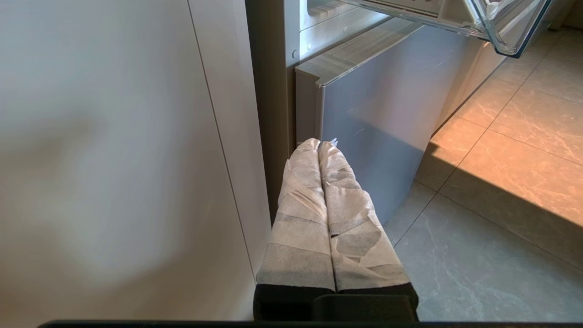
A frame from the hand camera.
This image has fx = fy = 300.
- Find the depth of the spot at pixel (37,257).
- about 0.278 m
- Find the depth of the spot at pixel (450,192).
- about 1.300 m
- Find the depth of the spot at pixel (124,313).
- about 0.407 m
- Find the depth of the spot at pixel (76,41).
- about 0.223 m
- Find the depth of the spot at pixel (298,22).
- about 0.368 m
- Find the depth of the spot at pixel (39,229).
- about 0.268 m
